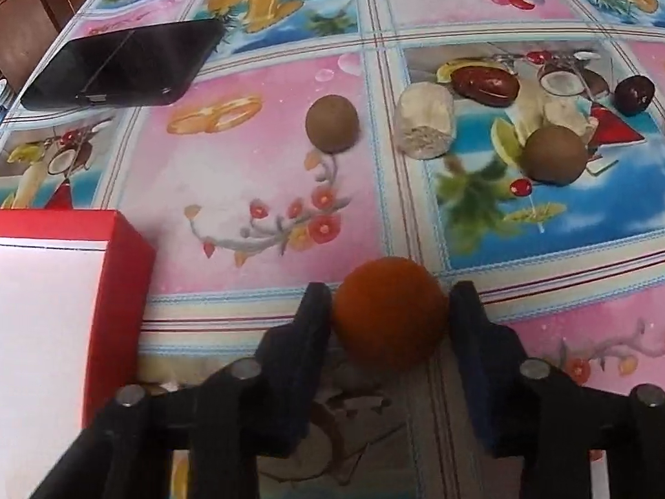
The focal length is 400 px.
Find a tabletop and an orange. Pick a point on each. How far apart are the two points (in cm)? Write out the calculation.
Tabletop: pixel (264, 211), depth ≈ 15.4 cm
Orange: pixel (390, 313), depth ≈ 10.1 cm
Offset in the image plane ≈ 5.6 cm
Depth offset = 15.4 − 10.1 = 5.3 cm
Distance = √(offset in the image plane² + depth offset²) = √(5.6² + 5.3²) = 7.7 cm
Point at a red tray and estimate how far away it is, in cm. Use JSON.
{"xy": [123, 263], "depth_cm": 11.8}
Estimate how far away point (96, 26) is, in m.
0.280
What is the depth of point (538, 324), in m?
0.122
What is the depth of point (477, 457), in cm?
9.8
